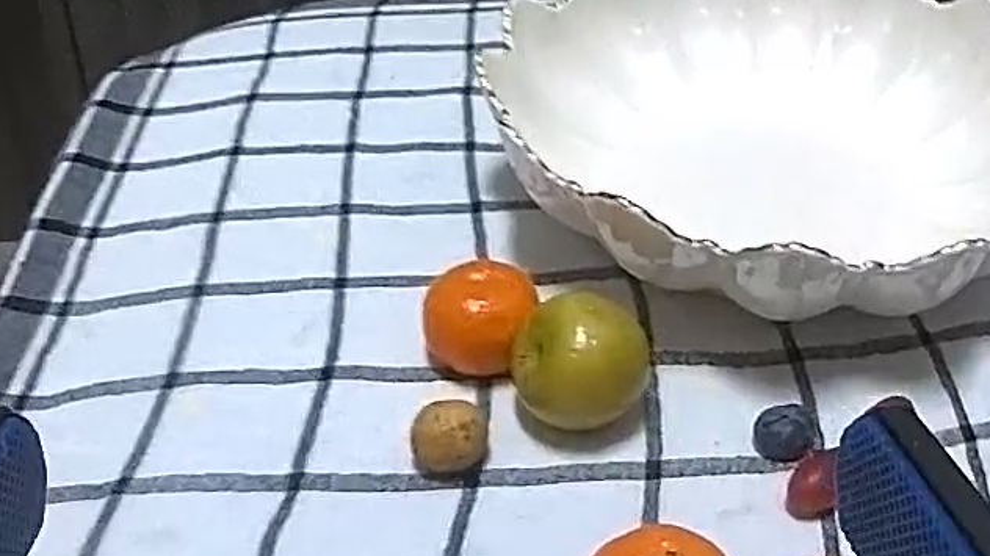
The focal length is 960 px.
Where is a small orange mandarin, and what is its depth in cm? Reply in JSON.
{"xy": [481, 306], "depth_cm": 34.7}
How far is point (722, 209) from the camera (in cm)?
43.1
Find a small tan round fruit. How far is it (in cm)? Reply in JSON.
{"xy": [447, 440], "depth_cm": 30.9}
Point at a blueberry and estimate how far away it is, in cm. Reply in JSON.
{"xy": [785, 433], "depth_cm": 30.6}
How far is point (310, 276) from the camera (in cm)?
41.1
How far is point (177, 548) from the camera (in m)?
0.29
